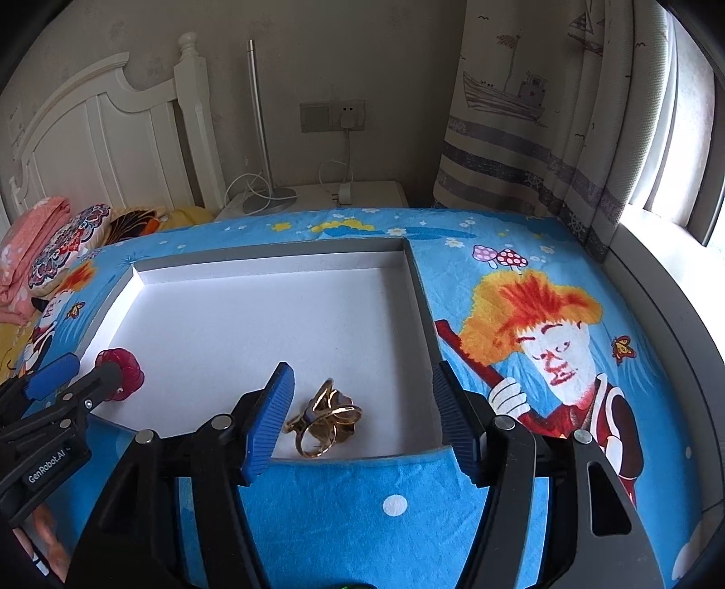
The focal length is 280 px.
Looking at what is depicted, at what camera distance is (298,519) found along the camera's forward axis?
110mm

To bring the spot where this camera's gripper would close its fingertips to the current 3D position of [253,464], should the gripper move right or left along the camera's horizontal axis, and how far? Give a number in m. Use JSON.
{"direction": "left", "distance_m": 0.033}

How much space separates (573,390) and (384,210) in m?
0.28

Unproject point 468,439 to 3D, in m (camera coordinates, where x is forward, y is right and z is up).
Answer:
(0.072, 0.031, -0.042)

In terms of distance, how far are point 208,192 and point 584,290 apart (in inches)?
35.53

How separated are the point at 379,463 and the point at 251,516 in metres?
0.08

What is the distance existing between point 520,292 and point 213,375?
10.29 inches

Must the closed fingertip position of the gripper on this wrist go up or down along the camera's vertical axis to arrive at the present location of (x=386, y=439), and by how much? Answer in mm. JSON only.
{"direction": "down", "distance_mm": 42}

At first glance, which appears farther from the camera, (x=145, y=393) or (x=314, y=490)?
(x=145, y=393)

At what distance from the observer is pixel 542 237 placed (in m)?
0.30

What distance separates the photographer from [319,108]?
2.058ft

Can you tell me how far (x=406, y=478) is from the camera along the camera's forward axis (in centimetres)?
12.7

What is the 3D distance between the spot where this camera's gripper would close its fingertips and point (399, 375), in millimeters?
48

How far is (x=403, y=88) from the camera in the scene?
0.59m

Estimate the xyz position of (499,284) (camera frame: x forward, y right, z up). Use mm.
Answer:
(233, 123, 13)

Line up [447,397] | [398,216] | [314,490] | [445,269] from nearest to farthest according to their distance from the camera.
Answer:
[447,397] → [314,490] → [445,269] → [398,216]

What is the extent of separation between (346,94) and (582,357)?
30.20 inches

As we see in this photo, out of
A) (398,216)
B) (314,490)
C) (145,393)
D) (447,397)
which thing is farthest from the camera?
(398,216)

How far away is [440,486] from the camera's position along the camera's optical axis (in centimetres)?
12.2

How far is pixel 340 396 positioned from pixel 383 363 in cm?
4.3

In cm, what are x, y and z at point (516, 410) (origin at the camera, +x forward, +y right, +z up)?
(15.0, 9.8, -7.2)

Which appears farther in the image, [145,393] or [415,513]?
[145,393]

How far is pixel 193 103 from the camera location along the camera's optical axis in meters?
0.51

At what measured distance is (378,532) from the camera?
0.344 ft

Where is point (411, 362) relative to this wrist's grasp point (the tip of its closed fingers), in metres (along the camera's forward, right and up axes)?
(0.047, 0.030, -0.005)

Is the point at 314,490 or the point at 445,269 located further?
the point at 445,269

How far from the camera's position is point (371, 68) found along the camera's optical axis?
550 mm
